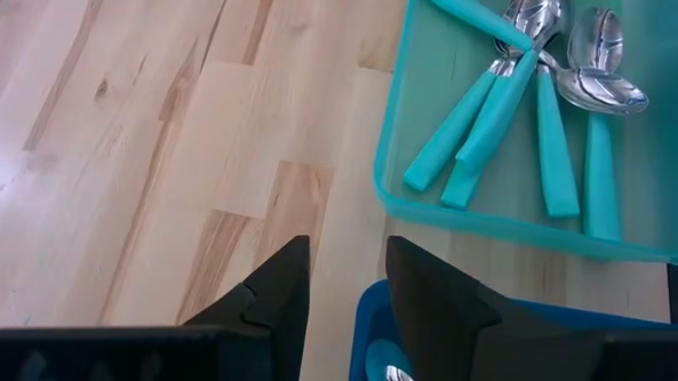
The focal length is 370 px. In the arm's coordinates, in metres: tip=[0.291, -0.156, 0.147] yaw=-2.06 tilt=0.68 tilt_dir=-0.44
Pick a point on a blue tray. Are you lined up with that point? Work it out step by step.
Blue tray: pixel (366, 322)
Going straight down, the gripper lands at: (339, 287)
Error right in the picture ≈ 0.018 m
Error up in the picture ≈ -0.022 m
Picture right, in the arm's axes = (cos(yaw), sin(yaw)) = (cos(-2.06), sin(-2.06)) = (-0.470, -0.883)
Picture up, in the arm's axes = (-sin(yaw), cos(yaw)) = (0.883, -0.470)
Move = error right × picture right + error up × picture up = 0.018 × (-0.470, -0.883) + (-0.022) × (0.883, -0.470) = (-0.028, -0.006) m
Goal = tip + move = (0.291, -0.156) + (-0.028, -0.006) = (0.263, -0.162) m
Distance to move = √((-0.028)² + (-0.006)²) = 0.029 m
Lined up (within 0.02 m)? 0.029 ≥ 0.02, so no
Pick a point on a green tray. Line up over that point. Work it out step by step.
Green tray: pixel (391, 149)
Going straight down, the gripper lands at: (339, 287)
Error right in the picture ≈ 0.042 m
Error up in the picture ≈ 0.102 m
Picture right, in the arm's axes = (cos(yaw), sin(yaw)) = (cos(-2.06), sin(-2.06)) = (-0.470, -0.883)
Picture up, in the arm's axes = (-sin(yaw), cos(yaw)) = (0.883, -0.470)
Move = error right × picture right + error up × picture up = 0.042 × (-0.470, -0.883) + 0.102 × (0.883, -0.470) = (0.070, -0.085) m
Goal = tip + move = (0.291, -0.156) + (0.070, -0.085) = (0.361, -0.241) m
Distance to move = √(0.070² + (-0.085)²) = 0.110 m
Lined up before moving (within 0.02 m)? 0.110 ≥ 0.02, so no
